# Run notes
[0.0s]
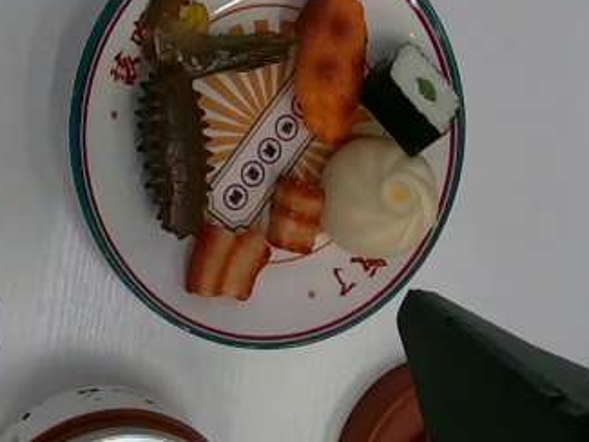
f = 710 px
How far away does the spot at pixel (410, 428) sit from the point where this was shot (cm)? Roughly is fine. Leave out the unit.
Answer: 39
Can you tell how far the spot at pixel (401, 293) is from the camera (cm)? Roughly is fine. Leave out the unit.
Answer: 39
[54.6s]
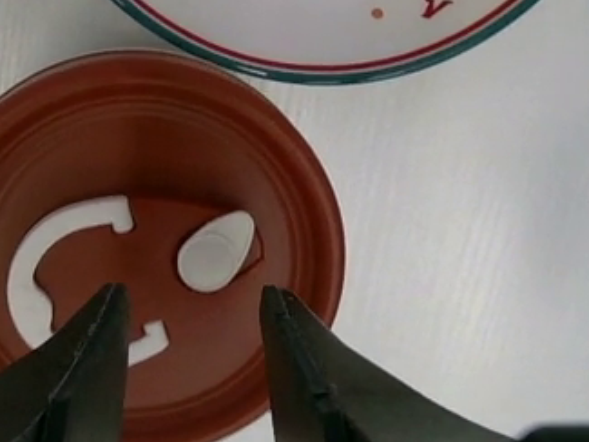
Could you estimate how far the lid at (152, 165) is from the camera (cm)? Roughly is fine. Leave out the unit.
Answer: 18
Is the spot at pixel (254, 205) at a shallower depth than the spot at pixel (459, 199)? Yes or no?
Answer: Yes
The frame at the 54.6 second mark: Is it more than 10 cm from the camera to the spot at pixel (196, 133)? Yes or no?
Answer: Yes
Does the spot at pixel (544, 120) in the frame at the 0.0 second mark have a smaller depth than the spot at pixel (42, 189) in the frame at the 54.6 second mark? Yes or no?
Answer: No
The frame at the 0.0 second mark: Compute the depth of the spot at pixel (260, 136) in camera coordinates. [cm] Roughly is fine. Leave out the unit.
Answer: 34
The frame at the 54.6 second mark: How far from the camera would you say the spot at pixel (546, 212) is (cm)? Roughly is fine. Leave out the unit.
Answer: 28
